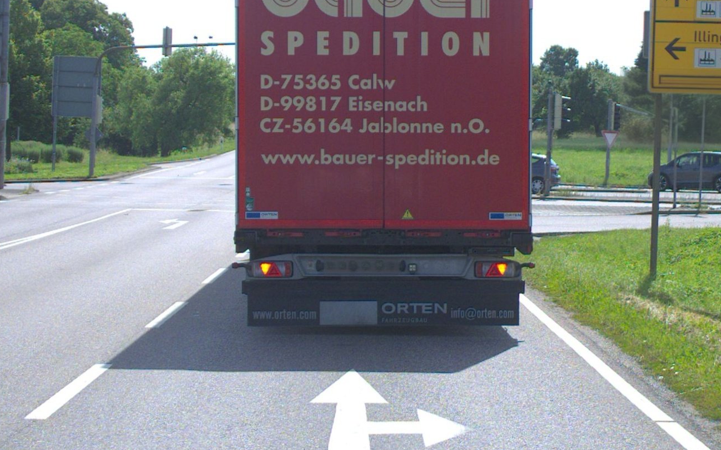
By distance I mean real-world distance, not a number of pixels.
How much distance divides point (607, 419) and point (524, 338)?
208 inches

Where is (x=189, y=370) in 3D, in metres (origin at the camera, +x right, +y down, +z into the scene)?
(-1.23, 1.05, 13.80)

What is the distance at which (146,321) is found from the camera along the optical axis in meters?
17.8

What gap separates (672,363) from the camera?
14474 mm

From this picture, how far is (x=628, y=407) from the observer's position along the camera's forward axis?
12.0m

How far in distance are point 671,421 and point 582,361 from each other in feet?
11.1

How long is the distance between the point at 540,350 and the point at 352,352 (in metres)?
1.58

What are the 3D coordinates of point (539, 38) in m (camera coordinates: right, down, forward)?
(1.48, -1.54, 15.73)

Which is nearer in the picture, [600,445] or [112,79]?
[600,445]

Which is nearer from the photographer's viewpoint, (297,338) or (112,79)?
(297,338)

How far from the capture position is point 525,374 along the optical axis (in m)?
13.9

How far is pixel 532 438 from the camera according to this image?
10.6 metres

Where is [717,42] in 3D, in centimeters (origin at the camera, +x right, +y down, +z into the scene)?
(469, -239, 2494)

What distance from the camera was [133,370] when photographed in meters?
13.7

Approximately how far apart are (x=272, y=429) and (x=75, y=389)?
214 centimetres

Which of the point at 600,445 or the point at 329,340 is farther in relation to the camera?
the point at 329,340

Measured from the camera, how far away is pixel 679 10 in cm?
2498

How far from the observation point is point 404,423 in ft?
36.5

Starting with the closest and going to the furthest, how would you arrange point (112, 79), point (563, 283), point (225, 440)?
point (225, 440) < point (563, 283) < point (112, 79)

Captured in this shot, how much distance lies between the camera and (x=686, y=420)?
1143 centimetres

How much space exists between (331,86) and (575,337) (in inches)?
122

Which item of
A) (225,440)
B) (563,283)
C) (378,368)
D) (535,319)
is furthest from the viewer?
(563,283)

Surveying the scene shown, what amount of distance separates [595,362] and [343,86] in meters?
3.27
